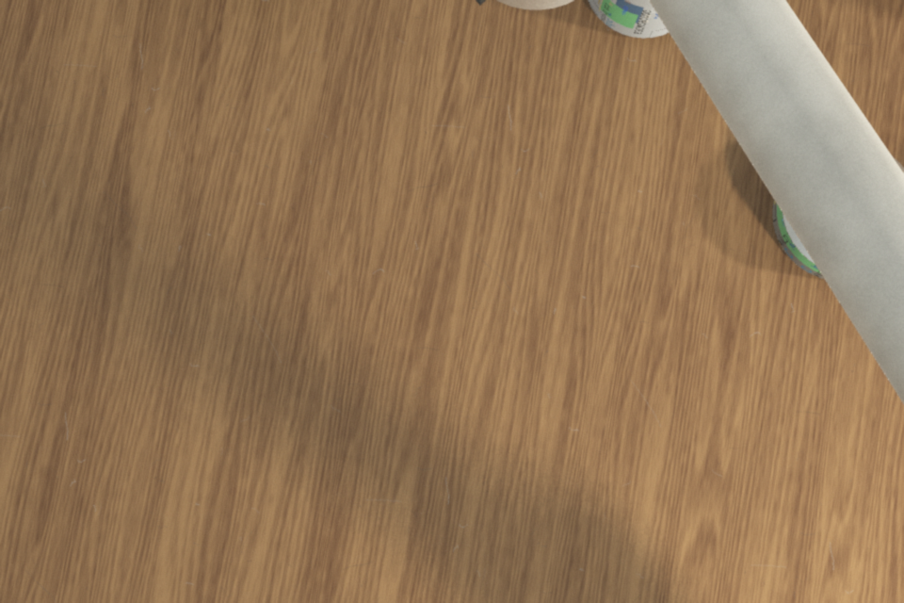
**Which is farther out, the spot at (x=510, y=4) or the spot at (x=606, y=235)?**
The spot at (x=606, y=235)

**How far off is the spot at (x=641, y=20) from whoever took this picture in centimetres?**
90.0 centimetres

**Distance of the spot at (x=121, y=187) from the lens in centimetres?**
92.6 centimetres

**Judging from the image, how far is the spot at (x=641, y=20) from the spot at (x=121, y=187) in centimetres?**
34.7 centimetres

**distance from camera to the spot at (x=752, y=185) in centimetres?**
92.8 centimetres

